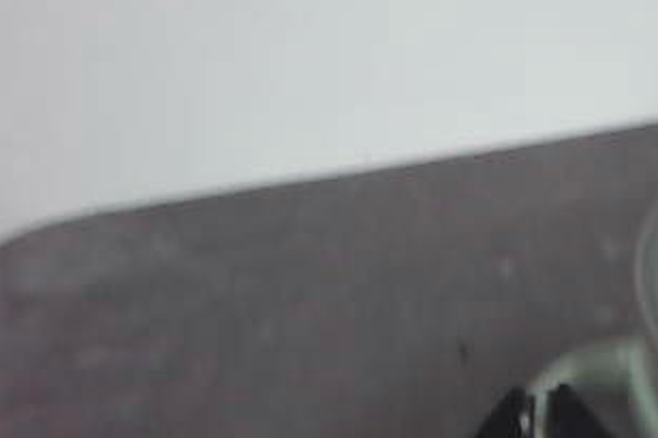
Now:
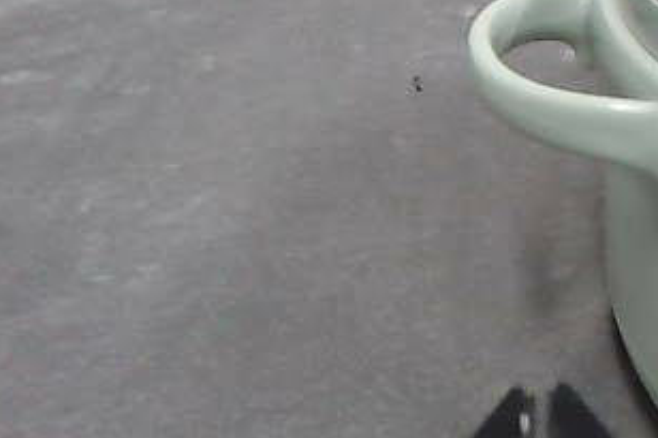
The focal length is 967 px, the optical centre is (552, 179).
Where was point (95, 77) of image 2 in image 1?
[165, 354]
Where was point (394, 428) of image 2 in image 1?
out of view
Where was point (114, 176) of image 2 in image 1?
out of view
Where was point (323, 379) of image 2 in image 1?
out of view
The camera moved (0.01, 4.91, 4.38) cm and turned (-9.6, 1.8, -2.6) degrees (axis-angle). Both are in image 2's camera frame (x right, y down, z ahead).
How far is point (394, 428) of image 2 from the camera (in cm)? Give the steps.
In image 1: out of view, so can't triangulate
Estimated depth ≈ 28.5 cm
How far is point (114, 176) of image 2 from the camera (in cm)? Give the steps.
In image 1: out of view, so can't triangulate
Estimated depth ≈ 42.1 cm
